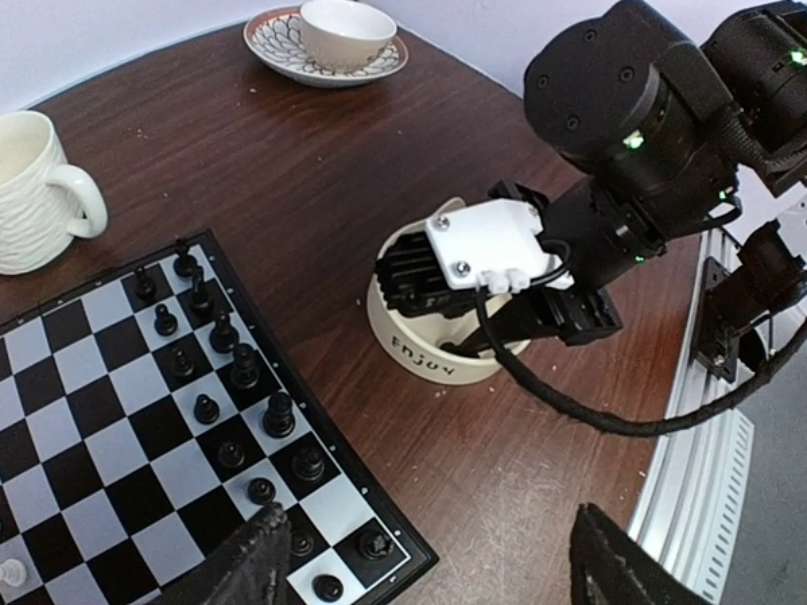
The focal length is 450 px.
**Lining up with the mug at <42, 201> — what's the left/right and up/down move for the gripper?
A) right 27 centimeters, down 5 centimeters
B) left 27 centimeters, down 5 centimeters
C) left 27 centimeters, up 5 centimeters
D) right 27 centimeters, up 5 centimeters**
C)

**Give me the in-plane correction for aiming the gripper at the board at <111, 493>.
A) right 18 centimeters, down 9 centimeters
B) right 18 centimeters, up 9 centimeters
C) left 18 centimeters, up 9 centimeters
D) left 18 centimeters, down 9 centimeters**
D)

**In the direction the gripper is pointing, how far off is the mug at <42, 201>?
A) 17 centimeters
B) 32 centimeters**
A)

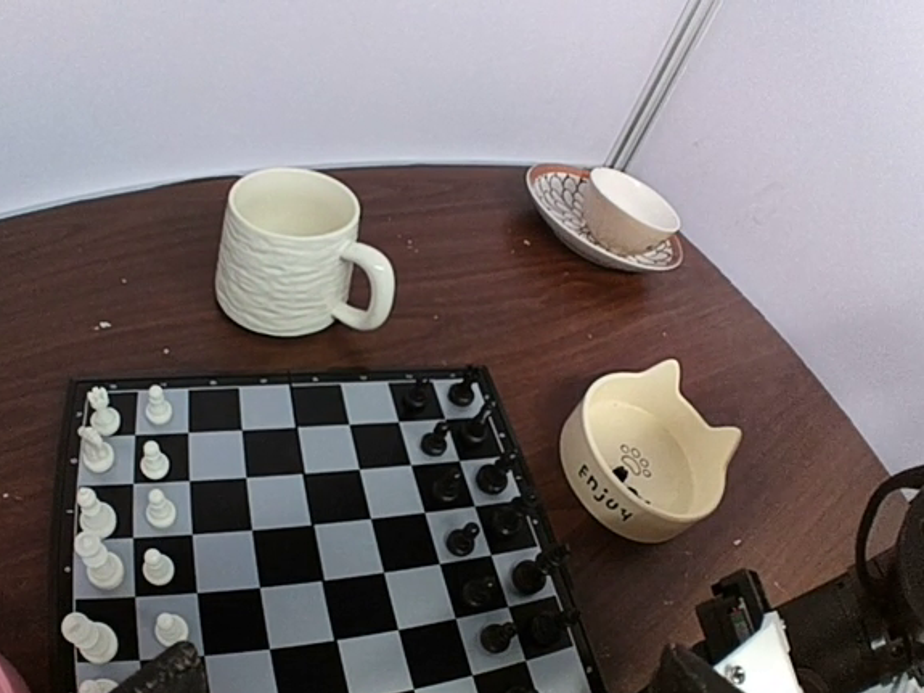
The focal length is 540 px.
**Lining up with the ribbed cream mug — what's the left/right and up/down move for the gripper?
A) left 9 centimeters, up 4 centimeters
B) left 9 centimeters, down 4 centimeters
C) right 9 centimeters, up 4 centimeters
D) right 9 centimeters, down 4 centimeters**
A)

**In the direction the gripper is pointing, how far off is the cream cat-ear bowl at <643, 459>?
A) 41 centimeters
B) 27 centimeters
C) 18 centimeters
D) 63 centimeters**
B)

